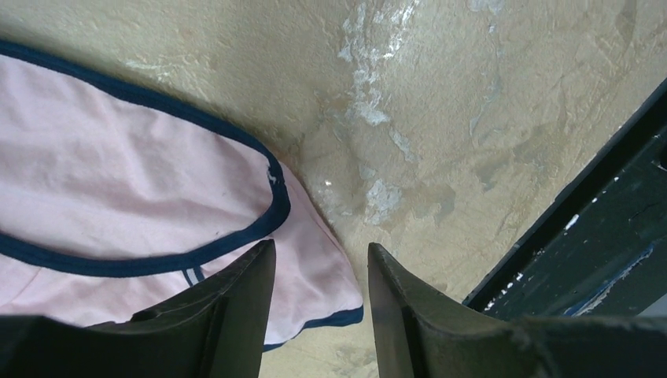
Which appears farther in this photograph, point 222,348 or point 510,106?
point 510,106

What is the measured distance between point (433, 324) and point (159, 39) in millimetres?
118

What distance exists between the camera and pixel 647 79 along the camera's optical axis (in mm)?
146

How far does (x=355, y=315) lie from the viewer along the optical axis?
19.0 centimetres

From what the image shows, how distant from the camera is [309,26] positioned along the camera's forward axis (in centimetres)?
11.6

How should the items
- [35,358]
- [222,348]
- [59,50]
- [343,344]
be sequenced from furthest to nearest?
[343,344], [59,50], [222,348], [35,358]

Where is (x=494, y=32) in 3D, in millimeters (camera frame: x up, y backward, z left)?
(59, -126, -59)

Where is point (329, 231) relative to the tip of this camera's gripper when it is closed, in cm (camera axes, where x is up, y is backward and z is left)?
(0.4, -1.8, -0.3)

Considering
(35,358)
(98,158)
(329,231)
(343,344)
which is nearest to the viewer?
(35,358)

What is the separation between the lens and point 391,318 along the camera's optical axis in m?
0.084

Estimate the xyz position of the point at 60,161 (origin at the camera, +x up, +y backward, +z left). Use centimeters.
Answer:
(1.1, -12.8, 10.6)

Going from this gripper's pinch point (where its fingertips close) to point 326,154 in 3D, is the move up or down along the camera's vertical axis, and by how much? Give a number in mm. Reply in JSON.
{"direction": "up", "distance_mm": 40}

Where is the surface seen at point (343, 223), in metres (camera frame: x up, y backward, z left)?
(-0.016, -0.165, -0.003)

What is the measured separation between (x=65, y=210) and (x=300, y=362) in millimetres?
160

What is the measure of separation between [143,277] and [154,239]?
22mm

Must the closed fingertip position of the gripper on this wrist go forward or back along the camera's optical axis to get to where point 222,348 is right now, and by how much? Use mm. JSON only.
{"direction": "back", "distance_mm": 70}

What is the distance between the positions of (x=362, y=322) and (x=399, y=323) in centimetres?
14.5

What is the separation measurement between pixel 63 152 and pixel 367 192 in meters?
0.122

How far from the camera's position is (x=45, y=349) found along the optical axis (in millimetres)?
35

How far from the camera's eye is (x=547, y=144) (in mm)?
157

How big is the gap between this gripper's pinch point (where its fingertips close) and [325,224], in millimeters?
17

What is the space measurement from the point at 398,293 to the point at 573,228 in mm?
151

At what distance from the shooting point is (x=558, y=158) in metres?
0.163

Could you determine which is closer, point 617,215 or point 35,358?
point 35,358

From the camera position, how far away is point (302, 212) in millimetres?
155

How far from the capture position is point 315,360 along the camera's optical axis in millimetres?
223

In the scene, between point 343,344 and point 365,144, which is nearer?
point 365,144
